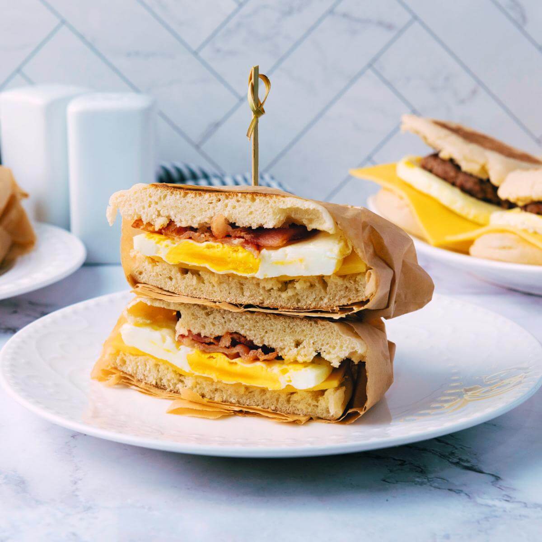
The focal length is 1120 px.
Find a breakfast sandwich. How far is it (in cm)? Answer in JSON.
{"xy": [265, 252], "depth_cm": 41.4}
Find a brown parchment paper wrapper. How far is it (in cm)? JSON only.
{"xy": [365, 238], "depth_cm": 40.6}
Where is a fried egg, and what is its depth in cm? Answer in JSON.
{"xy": [260, 265], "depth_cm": 41.4}
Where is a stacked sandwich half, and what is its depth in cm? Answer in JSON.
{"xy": [258, 303], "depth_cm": 42.1}
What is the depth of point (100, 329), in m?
0.489
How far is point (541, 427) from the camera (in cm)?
41.6
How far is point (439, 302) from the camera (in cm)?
52.3
